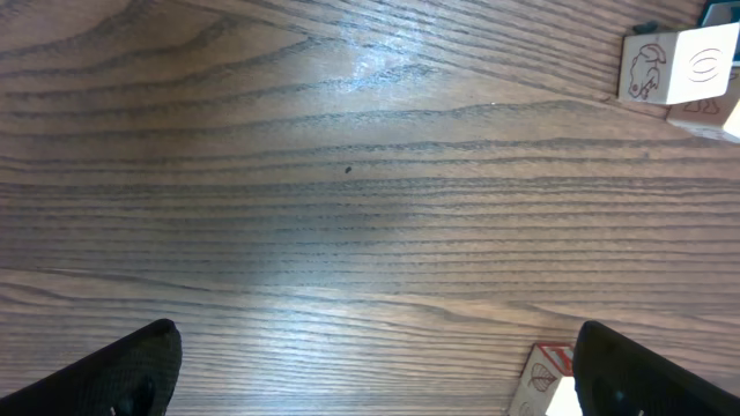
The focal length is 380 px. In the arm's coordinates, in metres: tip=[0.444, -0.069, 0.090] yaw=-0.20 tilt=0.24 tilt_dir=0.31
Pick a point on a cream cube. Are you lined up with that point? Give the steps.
Cream cube: pixel (676, 62)
Where the gripper would land: (328, 213)
Gap right in the picture ≈ 0.148 m
Gap up in the picture ≈ 0.070 m
Picture right, in the arm's axes = (cos(yaw), sin(yaw)) = (cos(-0.20), sin(-0.20)) = (0.980, -0.199)
Picture up, in the arm's axes = (-sin(yaw), cos(yaw)) = (0.199, 0.980)
Move = gap right × picture right + gap up × picture up = 0.148 × (0.980, -0.199) + 0.070 × (0.199, 0.980) = (0.159, 0.039) m
Goal = tip + move = (0.444, -0.069) + (0.159, 0.039) = (0.603, -0.030) m
Length of the move = √(0.159² + 0.039²) = 0.164 m
Lined up (within 0.02 m)? 0.164 ≥ 0.02, so no
